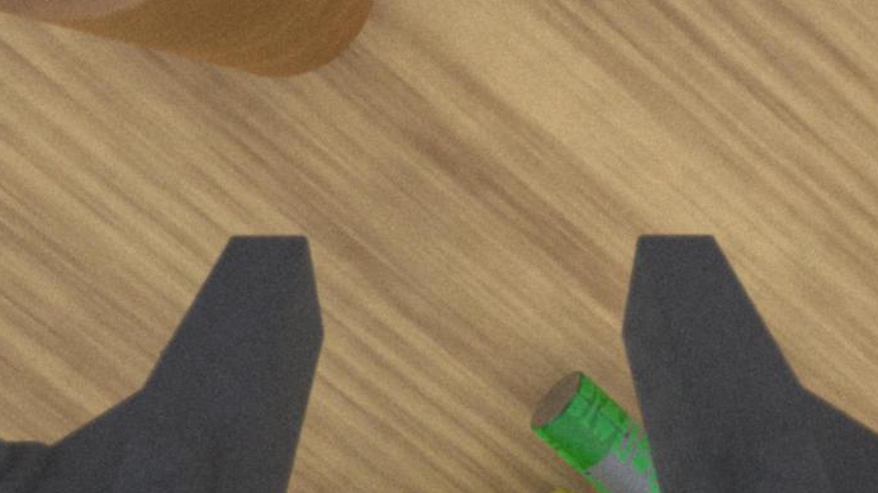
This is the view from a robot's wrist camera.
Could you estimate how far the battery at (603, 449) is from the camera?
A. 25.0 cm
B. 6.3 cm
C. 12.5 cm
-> C
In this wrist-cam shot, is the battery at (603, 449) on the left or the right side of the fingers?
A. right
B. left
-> A
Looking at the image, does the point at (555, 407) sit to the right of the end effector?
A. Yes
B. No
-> A
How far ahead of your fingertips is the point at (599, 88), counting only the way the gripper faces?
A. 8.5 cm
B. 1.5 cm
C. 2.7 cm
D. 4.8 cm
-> D
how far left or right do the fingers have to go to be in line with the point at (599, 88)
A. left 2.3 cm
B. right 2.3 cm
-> B
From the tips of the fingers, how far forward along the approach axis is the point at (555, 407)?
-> 1.2 cm.
